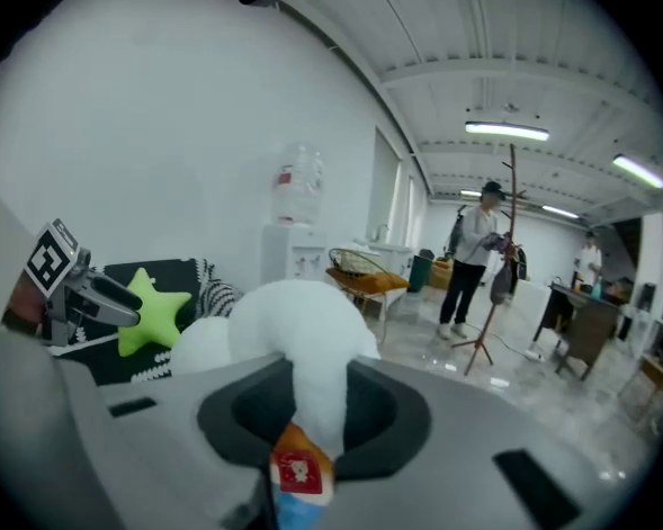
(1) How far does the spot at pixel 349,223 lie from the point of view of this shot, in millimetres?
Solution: 1745 millimetres
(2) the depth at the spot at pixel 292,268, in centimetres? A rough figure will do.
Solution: 88 centimetres
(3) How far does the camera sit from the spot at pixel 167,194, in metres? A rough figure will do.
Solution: 0.55 metres
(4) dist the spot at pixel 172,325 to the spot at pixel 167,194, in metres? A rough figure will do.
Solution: 0.58 metres
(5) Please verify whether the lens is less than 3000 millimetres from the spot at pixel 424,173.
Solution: no
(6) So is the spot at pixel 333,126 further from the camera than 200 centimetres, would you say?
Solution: no
